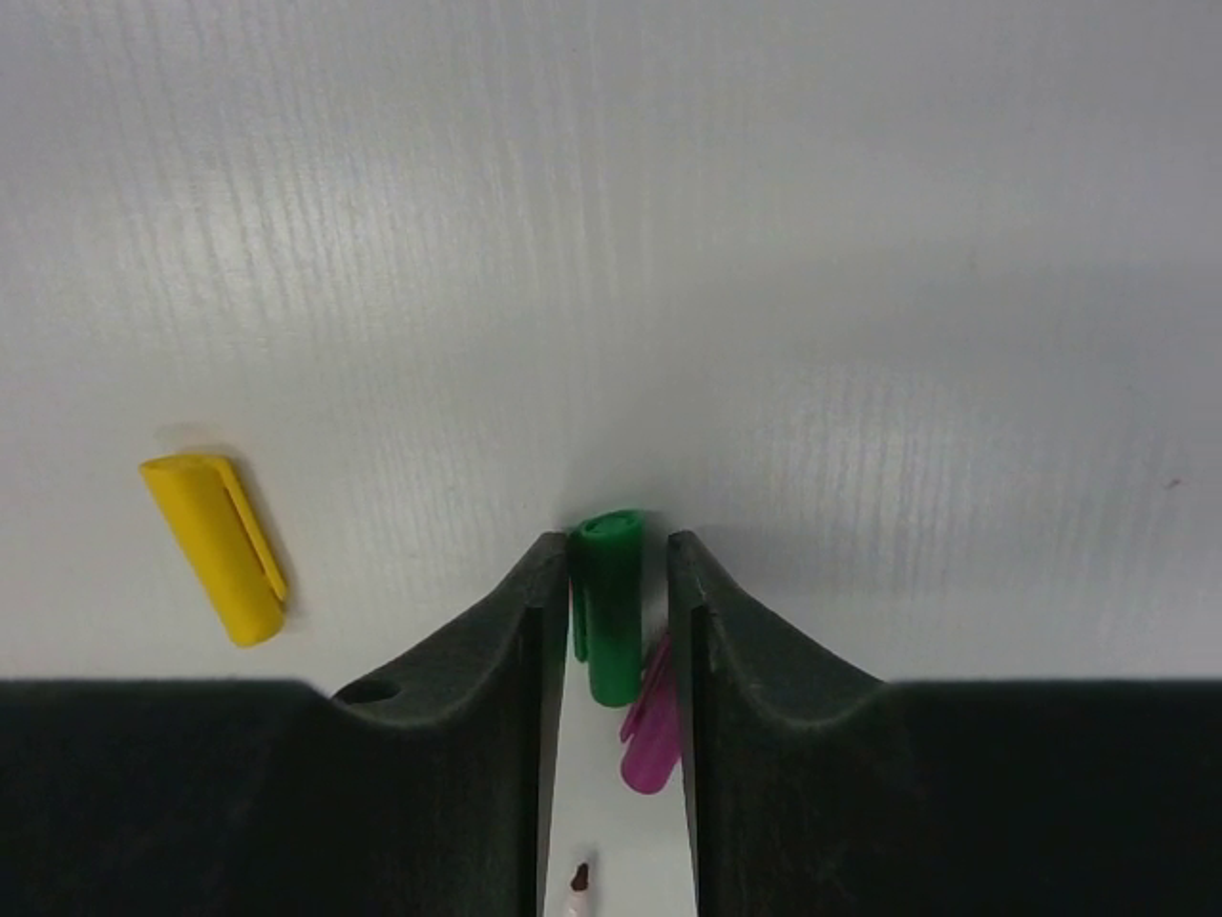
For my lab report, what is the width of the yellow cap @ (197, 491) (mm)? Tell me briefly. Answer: The yellow cap @ (197, 491) measures 14 mm across.
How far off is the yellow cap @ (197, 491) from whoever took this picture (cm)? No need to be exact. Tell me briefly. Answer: Along the camera's viewing axis, the yellow cap @ (197, 491) is 14 cm out.
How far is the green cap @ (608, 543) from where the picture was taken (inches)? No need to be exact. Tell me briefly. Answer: The green cap @ (608, 543) has a depth from the camera of 5 in.
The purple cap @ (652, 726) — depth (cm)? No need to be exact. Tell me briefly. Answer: Seen from the camera, the purple cap @ (652, 726) lies at a depth of 16 cm.
